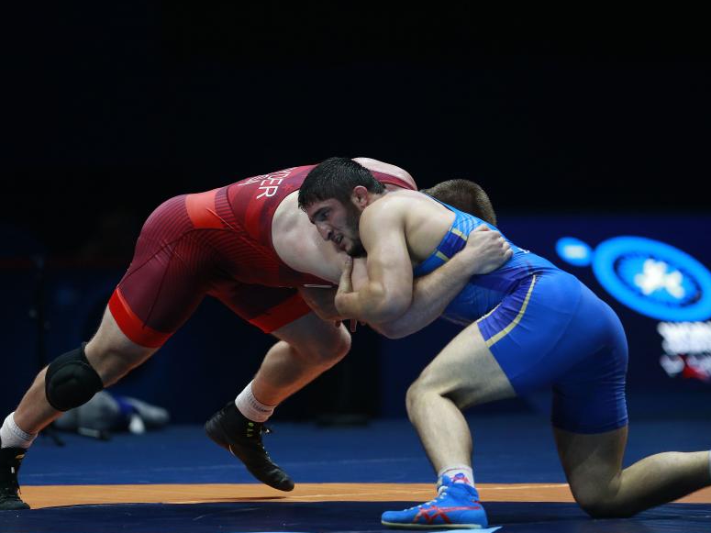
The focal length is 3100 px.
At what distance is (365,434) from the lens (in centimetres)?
1642

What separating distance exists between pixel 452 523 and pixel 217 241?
2445mm

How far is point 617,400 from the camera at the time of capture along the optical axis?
8122 mm

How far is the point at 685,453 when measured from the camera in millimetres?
8183

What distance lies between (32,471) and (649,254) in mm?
7053

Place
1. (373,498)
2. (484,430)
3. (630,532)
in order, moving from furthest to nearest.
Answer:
(484,430)
(373,498)
(630,532)

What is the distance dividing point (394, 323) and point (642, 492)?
2.68 feet

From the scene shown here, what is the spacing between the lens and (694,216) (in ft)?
61.6

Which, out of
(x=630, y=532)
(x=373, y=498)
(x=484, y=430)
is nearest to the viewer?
(x=630, y=532)

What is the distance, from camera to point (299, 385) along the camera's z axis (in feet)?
33.8

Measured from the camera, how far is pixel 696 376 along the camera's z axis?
59.9 ft

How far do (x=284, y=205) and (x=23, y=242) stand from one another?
11.5m

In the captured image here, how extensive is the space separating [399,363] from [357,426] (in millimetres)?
1343

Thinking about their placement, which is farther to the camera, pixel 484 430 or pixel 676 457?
pixel 484 430

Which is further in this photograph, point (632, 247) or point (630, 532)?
point (632, 247)

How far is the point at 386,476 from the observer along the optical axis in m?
11.5

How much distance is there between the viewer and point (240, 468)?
12492 millimetres

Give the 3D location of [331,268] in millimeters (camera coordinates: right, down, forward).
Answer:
(-69, 5, 8914)

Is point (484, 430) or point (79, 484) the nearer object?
point (79, 484)

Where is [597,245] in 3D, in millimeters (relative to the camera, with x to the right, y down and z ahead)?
(1436, -125, 18370)

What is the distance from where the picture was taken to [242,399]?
33.5ft

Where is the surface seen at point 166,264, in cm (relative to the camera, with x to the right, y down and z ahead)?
(-58, -1, 953)

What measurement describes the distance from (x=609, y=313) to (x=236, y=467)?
190 inches
